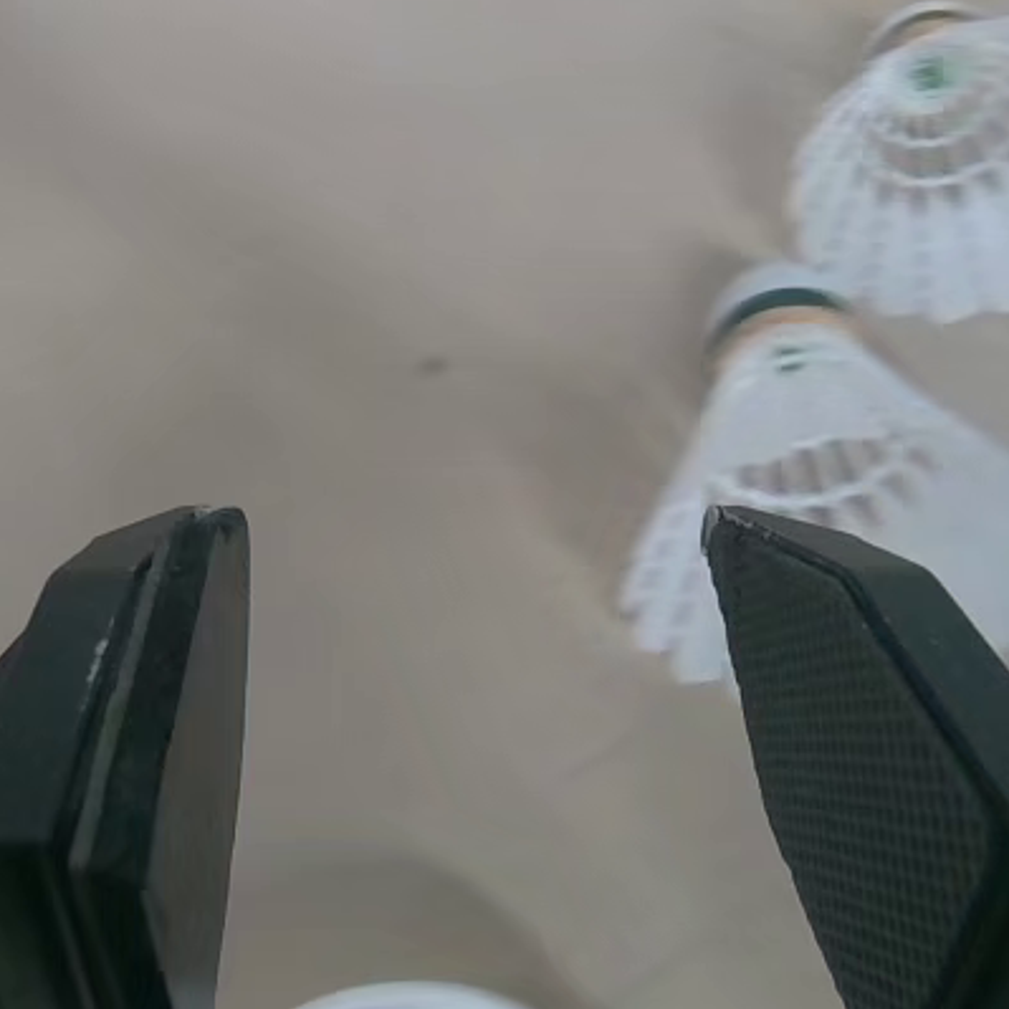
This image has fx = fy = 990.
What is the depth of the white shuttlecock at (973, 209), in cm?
18.7
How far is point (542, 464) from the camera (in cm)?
17.2
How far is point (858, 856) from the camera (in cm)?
7.2
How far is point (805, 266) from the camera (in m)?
0.204
